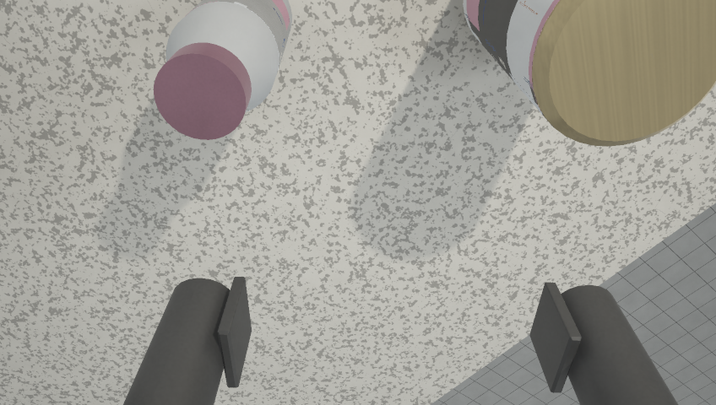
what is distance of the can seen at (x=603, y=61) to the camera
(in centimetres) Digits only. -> 16.5
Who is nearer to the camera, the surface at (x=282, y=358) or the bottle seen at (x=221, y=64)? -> bottle seen at (x=221, y=64)
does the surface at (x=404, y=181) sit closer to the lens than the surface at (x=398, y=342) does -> yes
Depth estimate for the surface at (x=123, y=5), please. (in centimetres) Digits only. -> 26.6
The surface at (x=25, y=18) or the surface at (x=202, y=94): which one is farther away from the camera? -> surface at (x=25, y=18)
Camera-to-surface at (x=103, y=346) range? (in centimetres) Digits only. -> 40.0
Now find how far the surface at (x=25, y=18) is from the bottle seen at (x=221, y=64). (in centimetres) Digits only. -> 17.5
